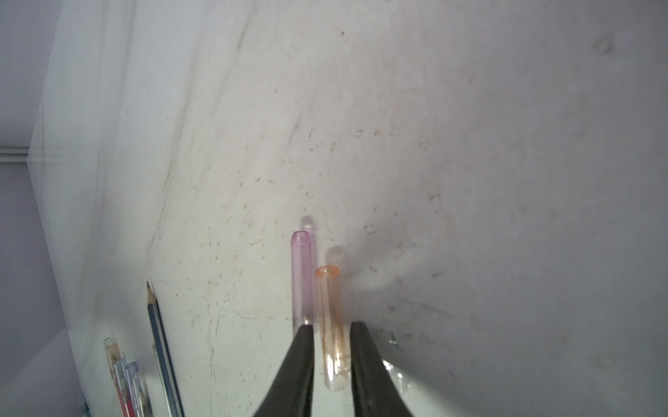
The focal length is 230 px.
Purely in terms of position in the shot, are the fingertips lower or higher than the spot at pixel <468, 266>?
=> lower
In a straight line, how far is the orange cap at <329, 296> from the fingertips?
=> about 14 mm
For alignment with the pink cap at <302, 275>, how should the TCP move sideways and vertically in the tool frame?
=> left 13 mm / up 13 mm
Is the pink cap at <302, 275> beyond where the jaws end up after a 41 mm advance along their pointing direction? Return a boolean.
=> false
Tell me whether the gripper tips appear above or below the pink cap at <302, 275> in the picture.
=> below
